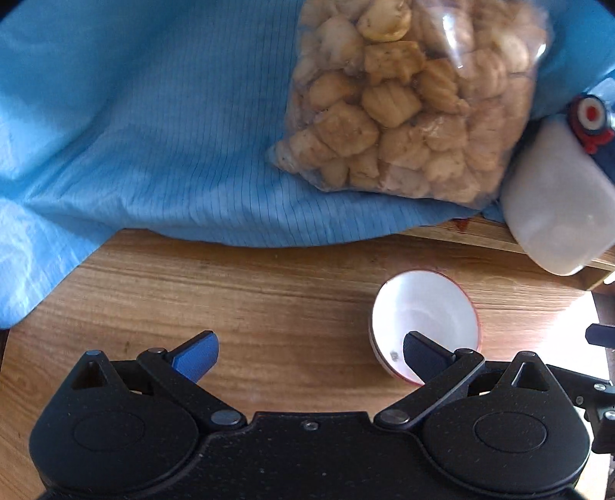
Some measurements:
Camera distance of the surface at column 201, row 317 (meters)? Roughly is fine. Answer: 0.18
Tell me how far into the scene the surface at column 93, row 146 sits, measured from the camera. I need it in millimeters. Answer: 172
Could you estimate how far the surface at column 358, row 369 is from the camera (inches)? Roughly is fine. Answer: 7
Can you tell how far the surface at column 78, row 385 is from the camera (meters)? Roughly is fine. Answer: 0.06
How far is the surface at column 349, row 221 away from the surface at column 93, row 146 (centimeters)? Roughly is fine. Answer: 22
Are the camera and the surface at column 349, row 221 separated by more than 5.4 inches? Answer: yes
